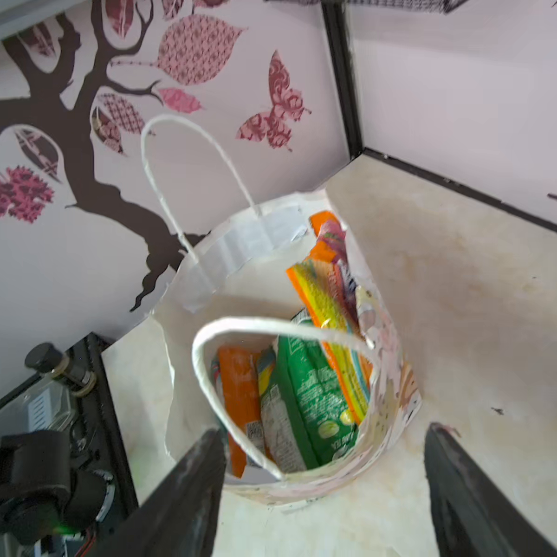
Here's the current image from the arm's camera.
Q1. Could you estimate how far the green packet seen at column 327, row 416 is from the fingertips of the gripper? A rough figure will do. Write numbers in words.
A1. Eighteen centimetres

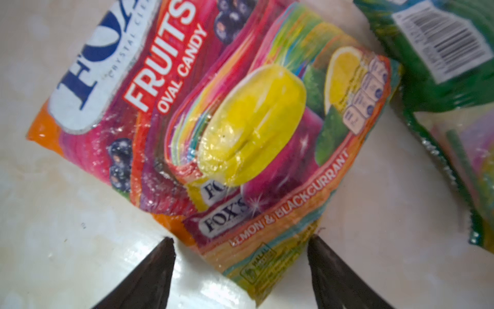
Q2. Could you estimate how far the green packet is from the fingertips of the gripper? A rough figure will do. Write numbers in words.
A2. Thirteen centimetres

